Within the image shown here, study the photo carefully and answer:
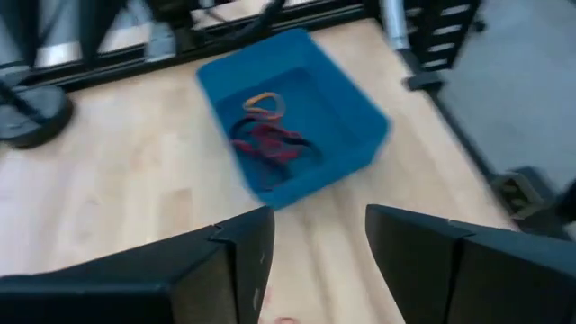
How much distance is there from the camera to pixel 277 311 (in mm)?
308

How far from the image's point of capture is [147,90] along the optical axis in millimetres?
528

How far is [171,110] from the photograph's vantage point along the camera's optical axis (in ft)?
1.62

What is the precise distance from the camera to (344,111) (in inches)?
17.14

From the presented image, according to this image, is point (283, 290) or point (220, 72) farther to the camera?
point (220, 72)

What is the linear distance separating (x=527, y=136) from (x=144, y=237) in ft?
5.25

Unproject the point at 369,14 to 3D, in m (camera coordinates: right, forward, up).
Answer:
(0.153, 0.561, 0.291)

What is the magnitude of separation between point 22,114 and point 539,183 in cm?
74.4

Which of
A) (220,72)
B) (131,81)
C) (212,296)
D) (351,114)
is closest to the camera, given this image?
(212,296)

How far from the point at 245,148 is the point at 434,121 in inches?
10.77

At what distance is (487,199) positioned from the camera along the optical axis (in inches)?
13.62

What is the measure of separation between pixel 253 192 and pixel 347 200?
120mm

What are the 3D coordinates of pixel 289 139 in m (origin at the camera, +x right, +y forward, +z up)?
(-0.001, 0.416, 0.036)

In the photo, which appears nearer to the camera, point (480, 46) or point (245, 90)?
point (245, 90)

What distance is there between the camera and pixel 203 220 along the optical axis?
377mm

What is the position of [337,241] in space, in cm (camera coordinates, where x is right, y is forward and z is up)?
(5.5, 34.1, -8.9)

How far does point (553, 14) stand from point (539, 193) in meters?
2.17

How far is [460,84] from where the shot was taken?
5.035 feet

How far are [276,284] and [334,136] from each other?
0.22 meters

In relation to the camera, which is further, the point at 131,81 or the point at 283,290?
the point at 131,81

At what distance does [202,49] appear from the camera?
21.80 inches

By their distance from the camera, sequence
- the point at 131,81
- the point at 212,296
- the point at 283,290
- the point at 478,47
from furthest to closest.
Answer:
the point at 478,47 → the point at 131,81 → the point at 283,290 → the point at 212,296

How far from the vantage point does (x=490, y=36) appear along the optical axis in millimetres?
1702
